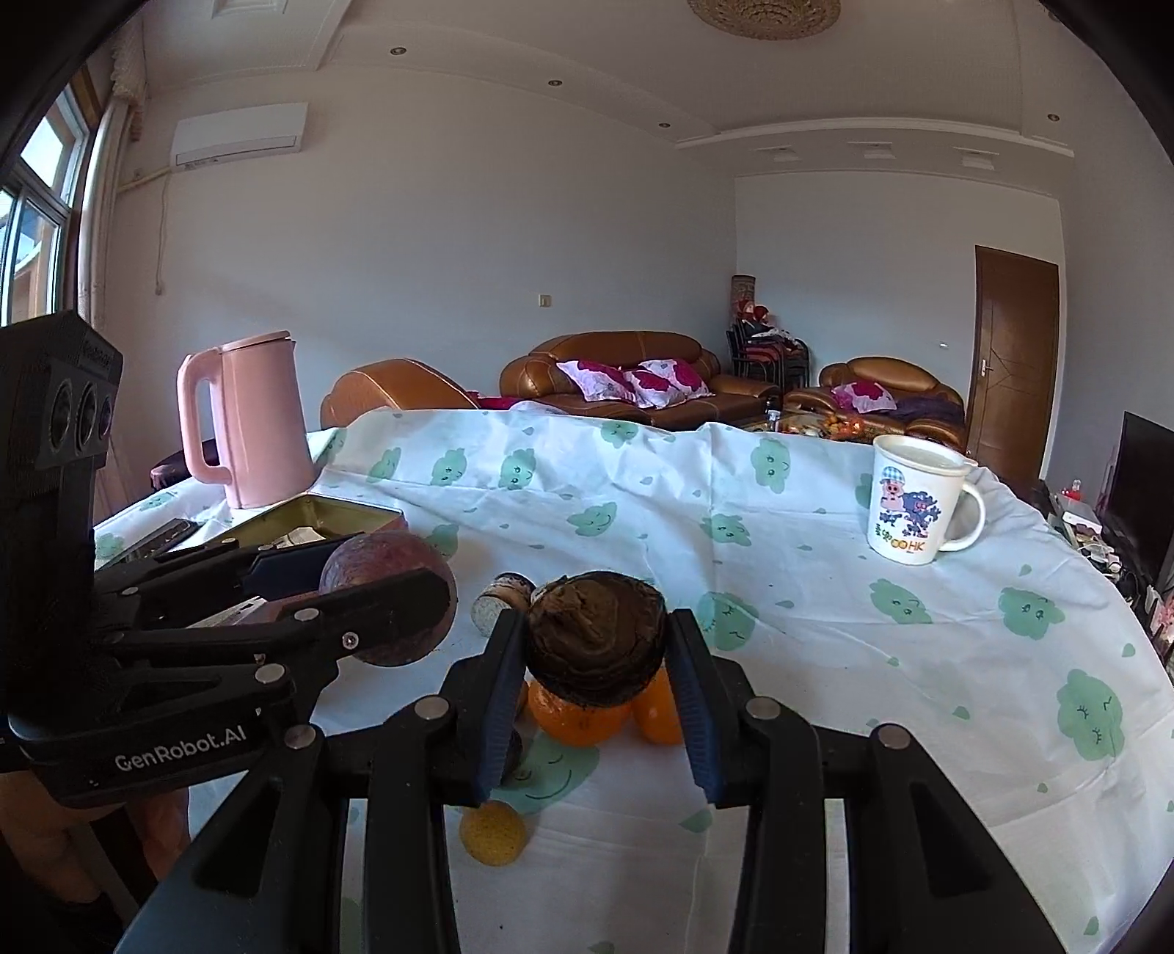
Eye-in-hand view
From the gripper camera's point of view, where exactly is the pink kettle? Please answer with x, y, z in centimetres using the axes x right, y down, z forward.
(-41.5, -10.4, 44.1)

